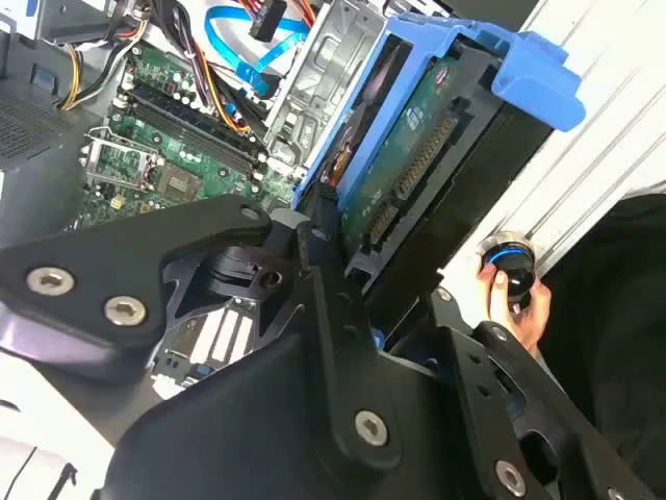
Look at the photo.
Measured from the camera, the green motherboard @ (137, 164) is 446 mm away.
